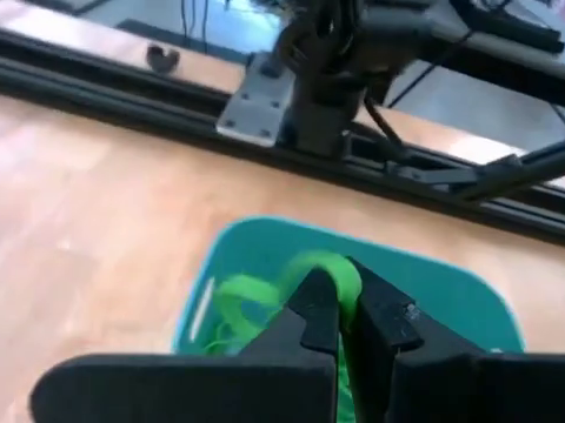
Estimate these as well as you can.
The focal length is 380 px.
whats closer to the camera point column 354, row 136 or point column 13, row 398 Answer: Point column 13, row 398
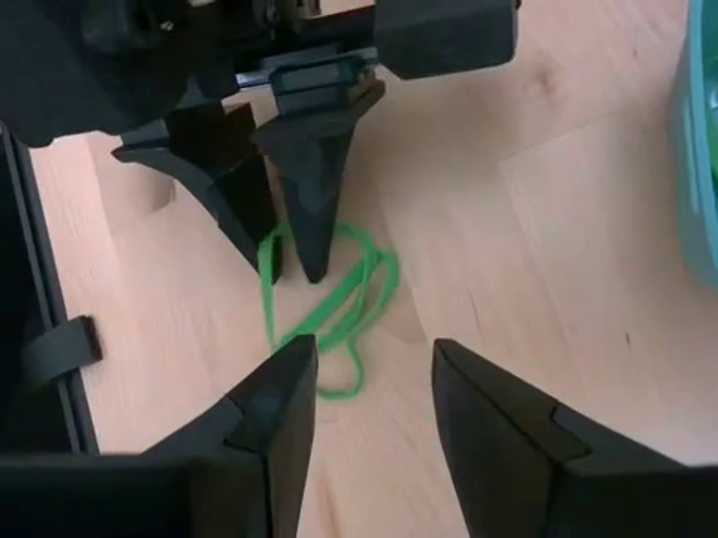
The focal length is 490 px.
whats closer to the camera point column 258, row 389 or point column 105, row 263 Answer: Point column 258, row 389
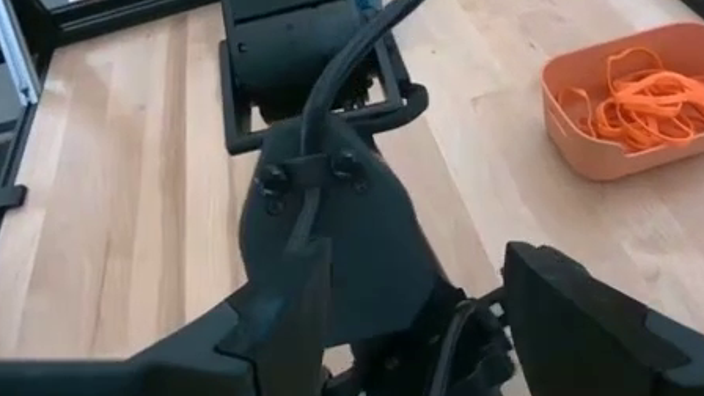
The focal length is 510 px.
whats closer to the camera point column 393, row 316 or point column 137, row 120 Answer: Point column 393, row 316
